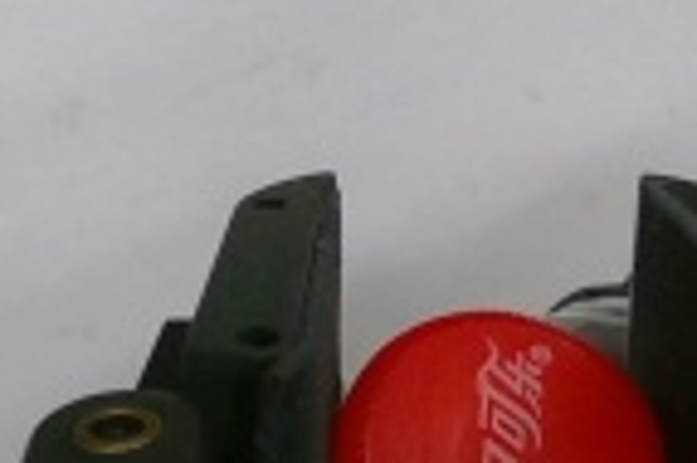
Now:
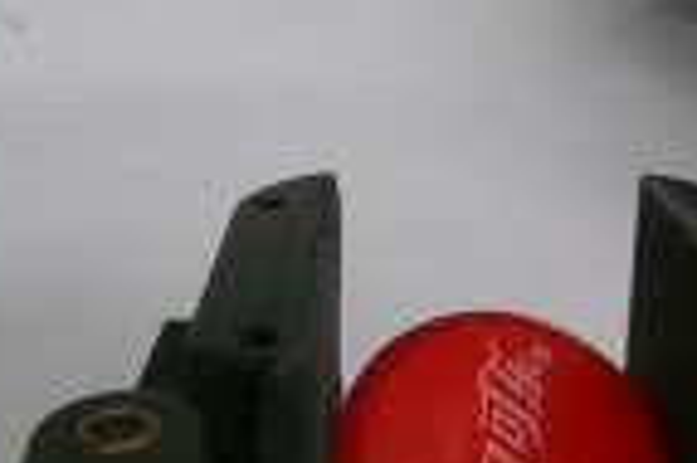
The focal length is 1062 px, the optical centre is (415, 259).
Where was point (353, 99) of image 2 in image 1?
out of view
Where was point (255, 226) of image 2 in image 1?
on the gripper
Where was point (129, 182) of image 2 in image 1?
out of view
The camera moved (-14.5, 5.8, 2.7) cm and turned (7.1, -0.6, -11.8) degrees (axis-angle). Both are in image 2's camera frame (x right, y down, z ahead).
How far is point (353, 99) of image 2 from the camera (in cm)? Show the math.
Match in image 1: out of view, so can't triangulate
Depth ≈ 21.2 cm
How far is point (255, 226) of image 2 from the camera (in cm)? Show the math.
Match in image 1: it moves with the camera, so can't triangulate
Depth ≈ 9.9 cm
